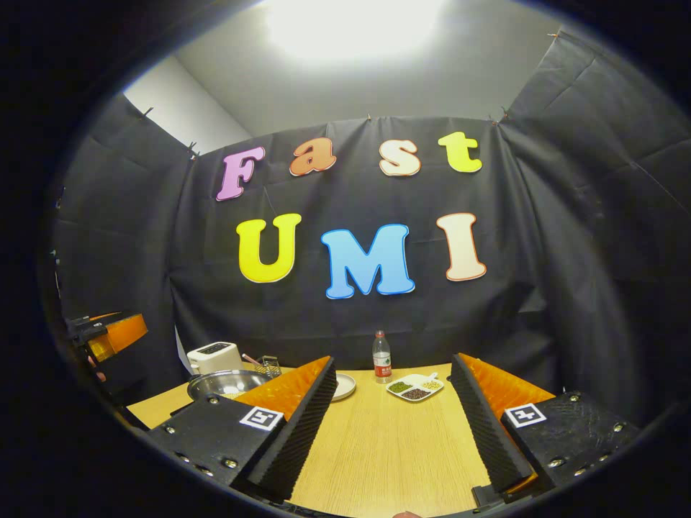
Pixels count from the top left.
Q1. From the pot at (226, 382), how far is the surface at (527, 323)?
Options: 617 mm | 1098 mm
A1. 1098 mm

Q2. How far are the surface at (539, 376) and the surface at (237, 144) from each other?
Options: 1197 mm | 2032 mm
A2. 2032 mm

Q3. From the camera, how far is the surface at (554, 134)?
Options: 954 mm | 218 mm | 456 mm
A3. 456 mm

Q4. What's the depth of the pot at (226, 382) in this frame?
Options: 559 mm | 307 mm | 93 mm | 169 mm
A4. 559 mm

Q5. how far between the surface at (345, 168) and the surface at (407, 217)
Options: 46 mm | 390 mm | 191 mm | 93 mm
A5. 390 mm

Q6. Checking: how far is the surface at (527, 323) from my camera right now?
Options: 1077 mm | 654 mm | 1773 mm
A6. 654 mm

